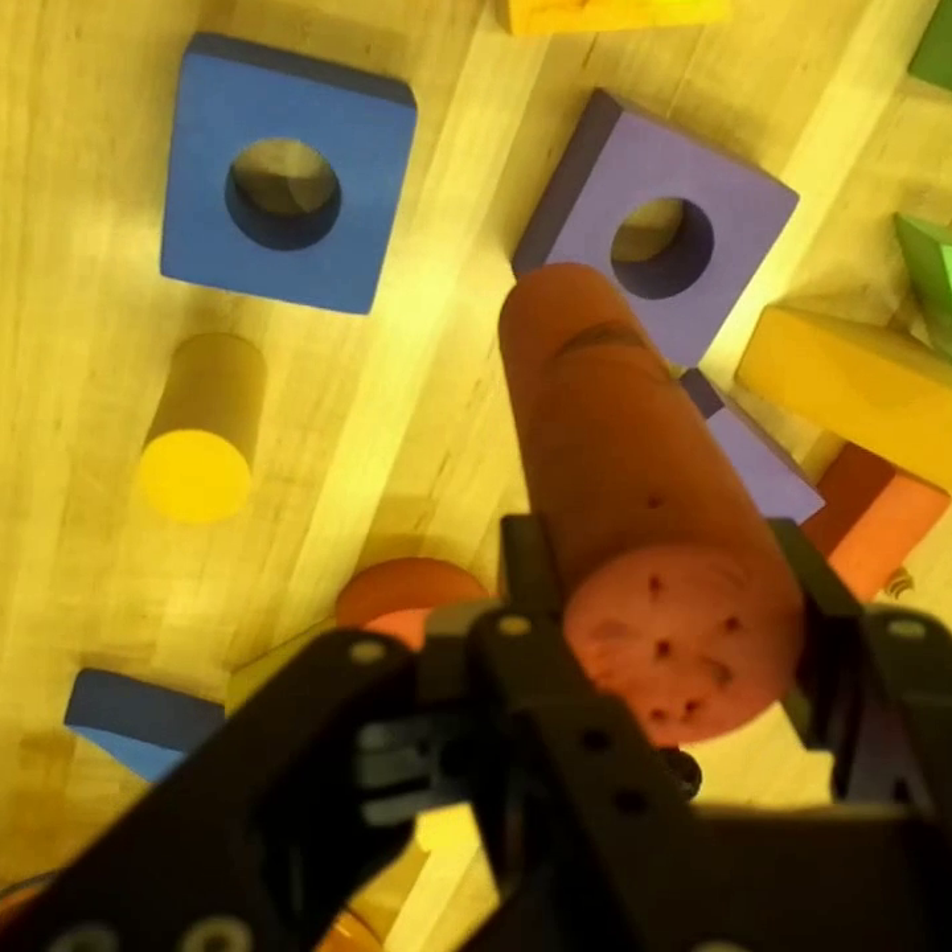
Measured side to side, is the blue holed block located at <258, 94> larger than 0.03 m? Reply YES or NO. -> YES.
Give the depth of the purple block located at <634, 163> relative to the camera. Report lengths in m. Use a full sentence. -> Looking through the camera, the purple block located at <634, 163> is about 0.328 m away.
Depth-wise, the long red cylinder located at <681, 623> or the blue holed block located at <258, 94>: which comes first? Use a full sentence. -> In this photo, of the long red cylinder located at <681, 623> and the blue holed block located at <258, 94>, the one closer to the camera is the long red cylinder.
